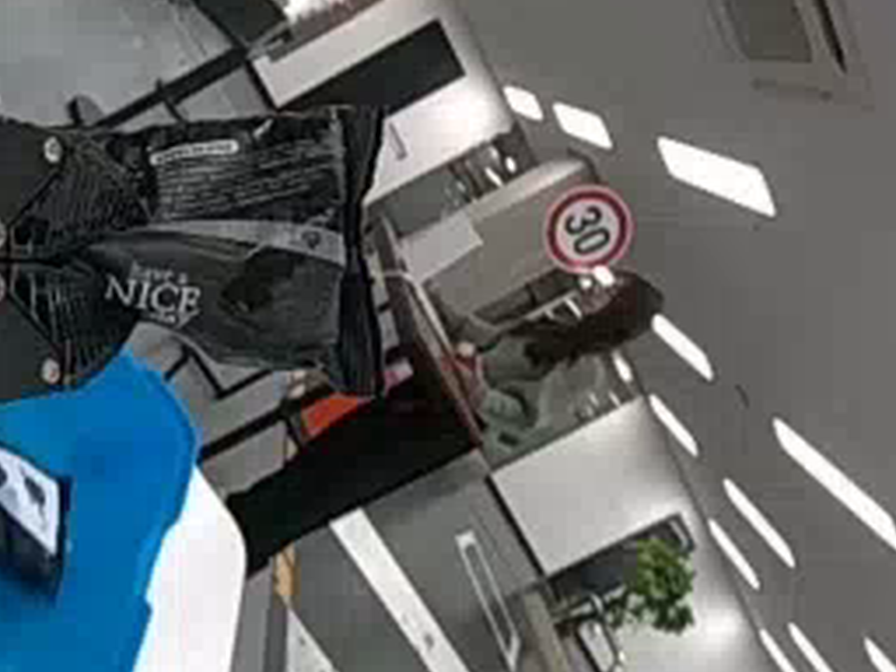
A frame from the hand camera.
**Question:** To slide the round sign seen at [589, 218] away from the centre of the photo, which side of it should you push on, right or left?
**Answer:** left

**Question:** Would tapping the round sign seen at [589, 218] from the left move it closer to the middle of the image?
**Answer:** no

